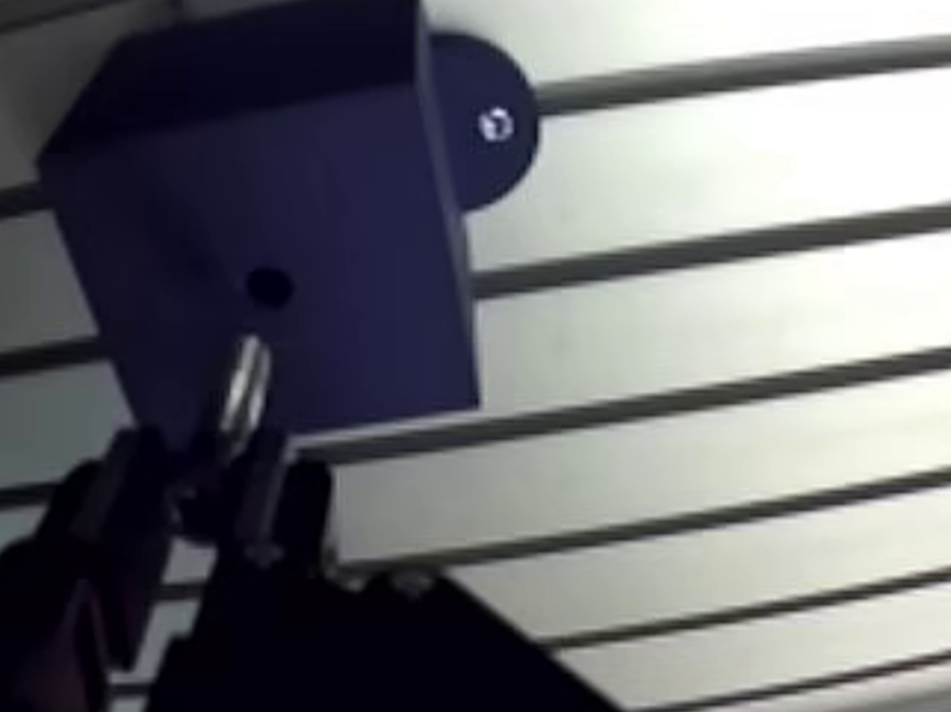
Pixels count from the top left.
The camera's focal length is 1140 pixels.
The breadth of the dark blue block is about 7.5 cm.
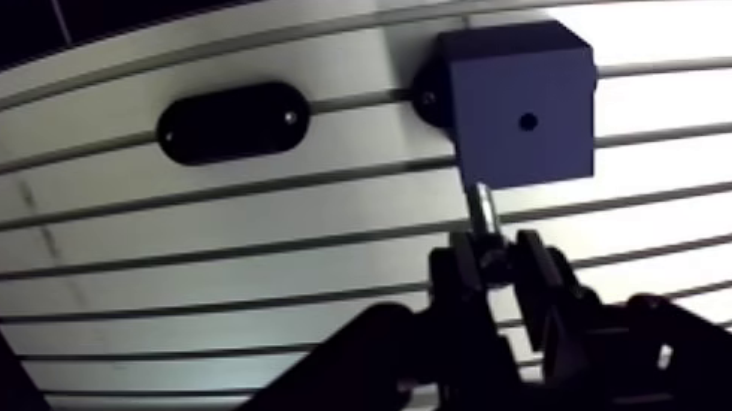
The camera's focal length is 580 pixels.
The breadth of the black oval holder seen at (244, 121) is about 4.4 cm.
